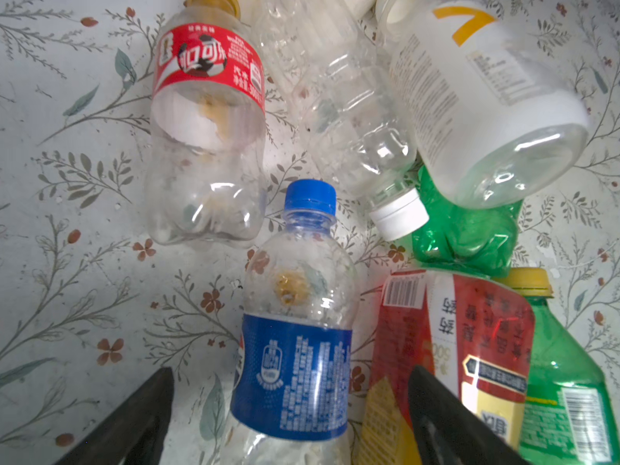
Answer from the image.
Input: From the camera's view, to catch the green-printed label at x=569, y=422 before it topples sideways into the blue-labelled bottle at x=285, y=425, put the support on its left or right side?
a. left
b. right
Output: a. left
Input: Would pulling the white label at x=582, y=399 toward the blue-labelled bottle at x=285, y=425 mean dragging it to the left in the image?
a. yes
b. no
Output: a. yes
